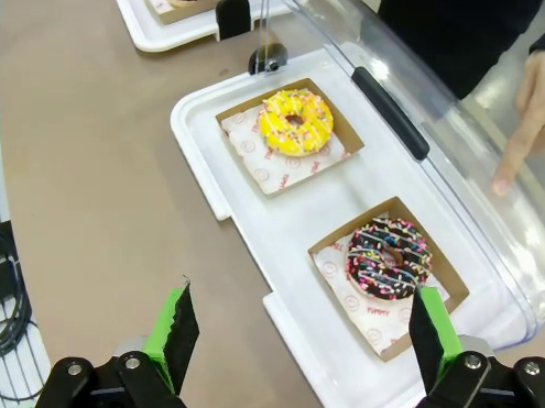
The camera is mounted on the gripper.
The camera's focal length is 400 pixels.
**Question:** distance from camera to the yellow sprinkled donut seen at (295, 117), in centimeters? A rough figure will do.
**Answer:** 50

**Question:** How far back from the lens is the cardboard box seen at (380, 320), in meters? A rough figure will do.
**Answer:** 0.42

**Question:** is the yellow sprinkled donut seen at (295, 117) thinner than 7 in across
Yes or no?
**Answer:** Yes

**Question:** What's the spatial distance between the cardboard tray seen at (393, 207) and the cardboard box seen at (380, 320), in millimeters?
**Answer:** 132

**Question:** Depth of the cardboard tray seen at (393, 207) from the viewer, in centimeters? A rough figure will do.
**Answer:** 46

